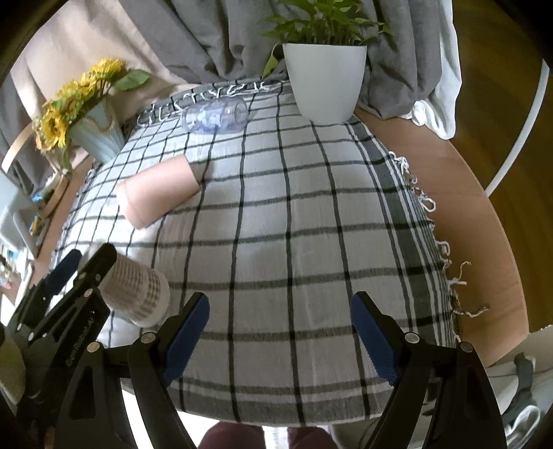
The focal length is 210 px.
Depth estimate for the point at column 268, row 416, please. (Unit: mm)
138 millimetres
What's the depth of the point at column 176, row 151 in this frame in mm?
347 millimetres
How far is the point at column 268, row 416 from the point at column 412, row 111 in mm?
533 millimetres
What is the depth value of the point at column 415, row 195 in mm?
229 millimetres
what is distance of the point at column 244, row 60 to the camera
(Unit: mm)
345 millimetres
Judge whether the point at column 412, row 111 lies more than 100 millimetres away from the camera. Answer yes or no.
yes
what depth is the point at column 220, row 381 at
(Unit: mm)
159 millimetres
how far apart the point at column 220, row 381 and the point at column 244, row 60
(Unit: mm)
554 millimetres
